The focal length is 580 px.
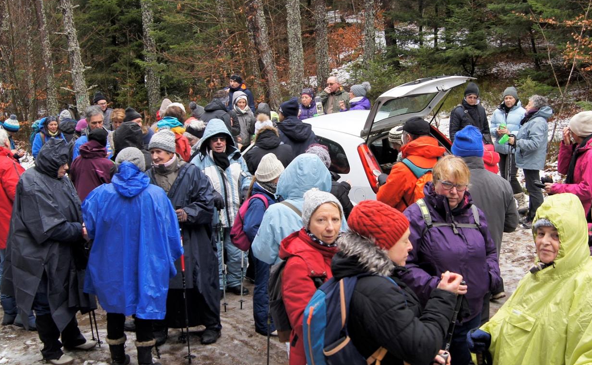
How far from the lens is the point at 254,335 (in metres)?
6.17

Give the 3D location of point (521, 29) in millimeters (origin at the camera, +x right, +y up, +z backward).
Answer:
(6122, 4132, -15858)

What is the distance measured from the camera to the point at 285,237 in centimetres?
436

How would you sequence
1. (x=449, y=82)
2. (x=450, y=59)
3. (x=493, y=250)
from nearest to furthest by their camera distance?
(x=493, y=250) < (x=449, y=82) < (x=450, y=59)

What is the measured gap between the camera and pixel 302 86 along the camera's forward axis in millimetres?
15096

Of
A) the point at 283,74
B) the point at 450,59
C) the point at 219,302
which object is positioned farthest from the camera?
the point at 283,74

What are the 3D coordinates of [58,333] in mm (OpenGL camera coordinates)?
(-2282, -1458, -5658)

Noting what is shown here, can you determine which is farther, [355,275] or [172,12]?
[172,12]

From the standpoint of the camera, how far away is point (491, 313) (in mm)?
6462

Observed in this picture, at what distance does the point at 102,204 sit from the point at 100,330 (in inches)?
86.6

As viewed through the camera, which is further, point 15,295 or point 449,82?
point 449,82

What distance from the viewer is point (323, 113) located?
1195 centimetres

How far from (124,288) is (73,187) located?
1.19m

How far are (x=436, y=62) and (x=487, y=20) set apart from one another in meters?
2.20

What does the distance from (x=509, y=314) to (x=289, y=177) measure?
226cm

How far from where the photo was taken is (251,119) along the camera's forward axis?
10.7m

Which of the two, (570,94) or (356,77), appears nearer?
(570,94)

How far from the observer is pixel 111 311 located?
5145 mm

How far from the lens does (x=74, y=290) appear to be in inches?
217

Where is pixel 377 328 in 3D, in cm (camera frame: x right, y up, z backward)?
(36, -64, -251)

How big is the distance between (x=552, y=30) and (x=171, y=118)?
9.86 m

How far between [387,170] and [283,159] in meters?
1.54

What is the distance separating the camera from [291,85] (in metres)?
14.8
